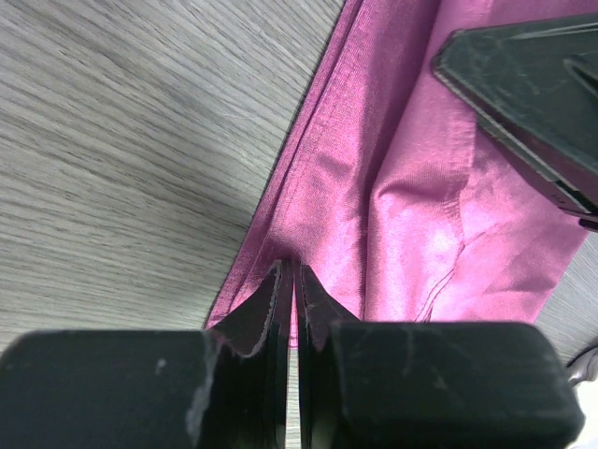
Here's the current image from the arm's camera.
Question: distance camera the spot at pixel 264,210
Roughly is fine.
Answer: About 5 in.

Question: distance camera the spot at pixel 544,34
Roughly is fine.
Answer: About 4 in.

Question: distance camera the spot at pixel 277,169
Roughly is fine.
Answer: About 5 in.

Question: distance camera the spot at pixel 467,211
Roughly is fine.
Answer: About 8 in.

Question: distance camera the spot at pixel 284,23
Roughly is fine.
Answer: About 4 in.

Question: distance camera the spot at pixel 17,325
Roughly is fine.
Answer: About 4 in.

